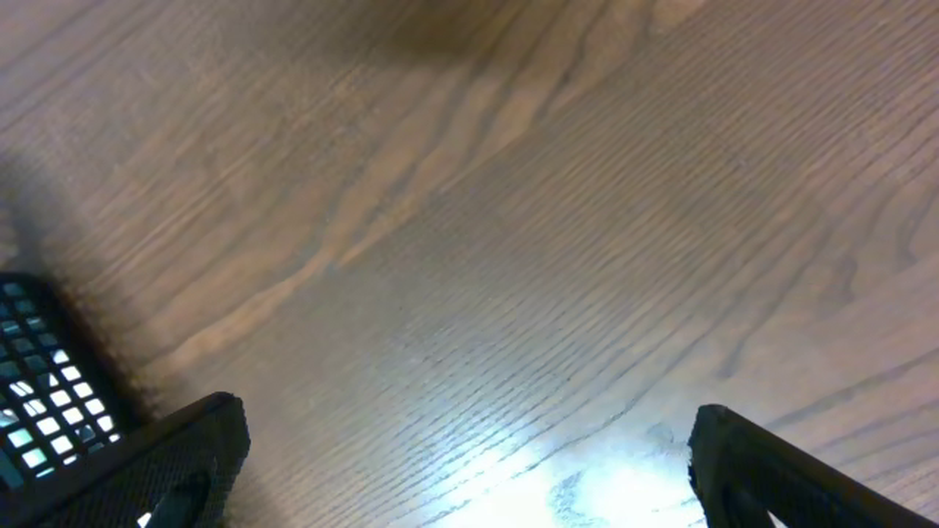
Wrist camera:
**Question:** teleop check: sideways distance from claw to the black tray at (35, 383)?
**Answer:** Centering the tool tip on the black tray at (35, 383) calls for a sideways translation of 0.237 m left.

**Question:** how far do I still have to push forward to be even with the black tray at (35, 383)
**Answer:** In the gripper's forward direction, the gap from the tips to the black tray at (35, 383) measures 0.135 m.

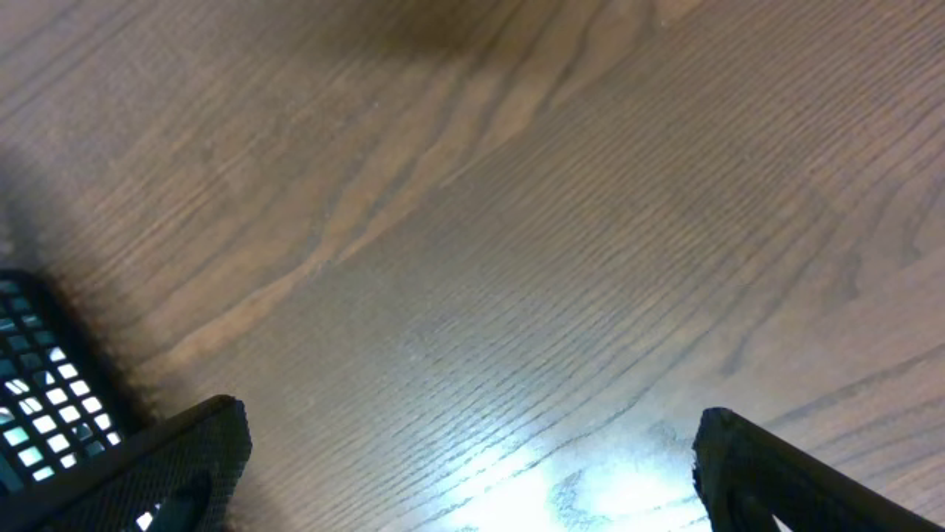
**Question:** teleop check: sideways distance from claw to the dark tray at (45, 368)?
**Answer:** Centering the tool tip on the dark tray at (45, 368) calls for a sideways translation of 0.241 m left.

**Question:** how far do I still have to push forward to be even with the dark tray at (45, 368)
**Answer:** In the gripper's forward direction, the gap from the tips to the dark tray at (45, 368) measures 0.147 m.

